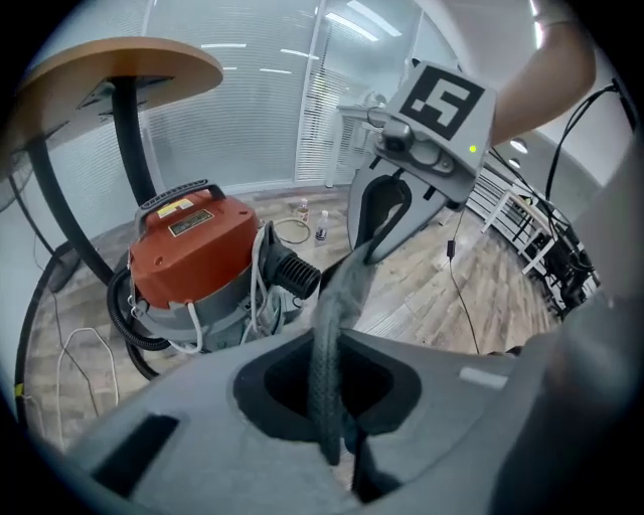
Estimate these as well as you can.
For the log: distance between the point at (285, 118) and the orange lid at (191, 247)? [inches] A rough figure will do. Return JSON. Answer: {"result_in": 49}
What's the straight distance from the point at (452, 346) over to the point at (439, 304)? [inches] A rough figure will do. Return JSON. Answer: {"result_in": 9}
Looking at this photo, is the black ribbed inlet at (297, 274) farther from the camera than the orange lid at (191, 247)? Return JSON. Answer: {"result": true}
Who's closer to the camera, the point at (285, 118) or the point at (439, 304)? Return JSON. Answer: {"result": "point at (439, 304)"}
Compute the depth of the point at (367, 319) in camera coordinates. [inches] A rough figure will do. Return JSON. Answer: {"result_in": 23}
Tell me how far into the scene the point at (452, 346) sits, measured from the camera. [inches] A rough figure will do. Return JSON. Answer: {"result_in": 20}
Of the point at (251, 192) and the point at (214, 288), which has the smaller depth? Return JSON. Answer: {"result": "point at (214, 288)"}
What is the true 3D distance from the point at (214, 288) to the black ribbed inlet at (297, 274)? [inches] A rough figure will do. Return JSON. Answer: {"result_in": 4}
